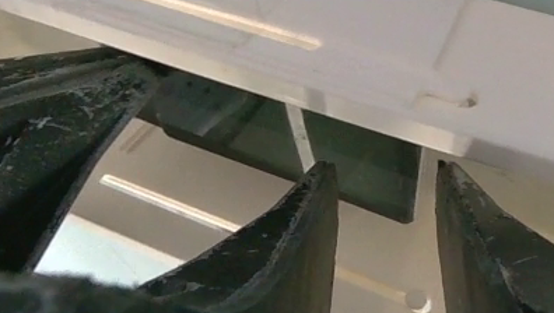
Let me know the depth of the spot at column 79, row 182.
Around 18 cm.

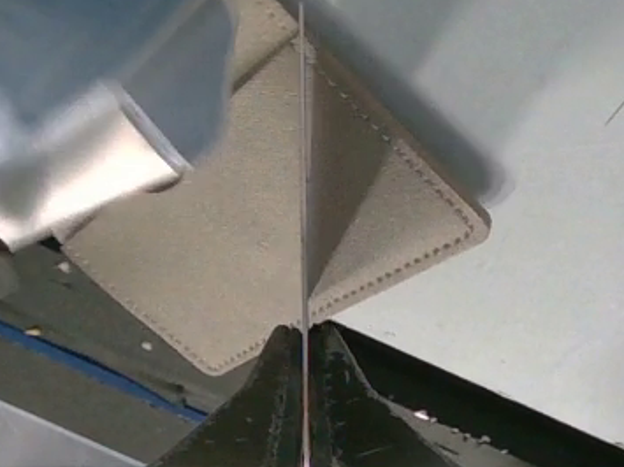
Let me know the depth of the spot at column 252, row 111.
Around 16 cm.

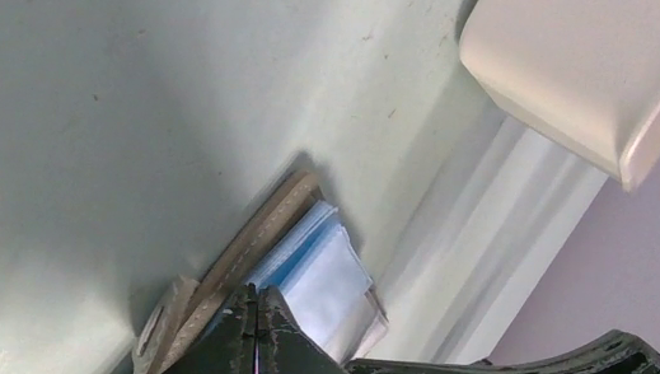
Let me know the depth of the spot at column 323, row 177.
Around 16 cm.

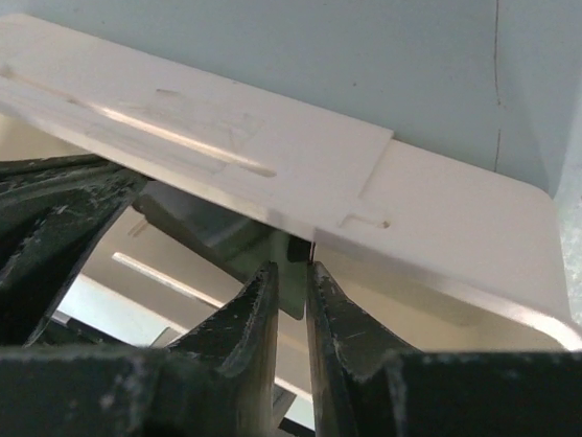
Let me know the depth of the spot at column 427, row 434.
Around 3 cm.

